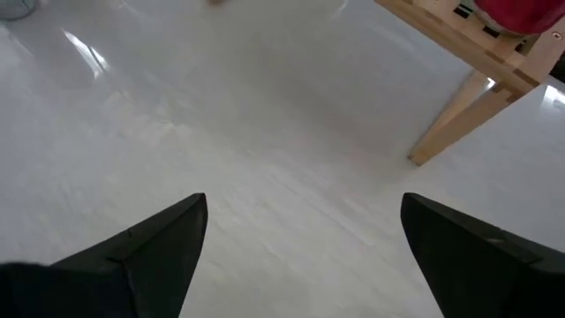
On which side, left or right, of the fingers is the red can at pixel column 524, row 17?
right

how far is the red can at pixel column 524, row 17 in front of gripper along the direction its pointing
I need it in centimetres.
roughly 13.5 centimetres

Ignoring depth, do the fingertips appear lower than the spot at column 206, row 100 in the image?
yes

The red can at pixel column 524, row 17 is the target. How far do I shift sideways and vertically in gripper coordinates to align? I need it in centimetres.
16.6 centimetres right, 8.0 centimetres up

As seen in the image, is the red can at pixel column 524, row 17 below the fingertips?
no

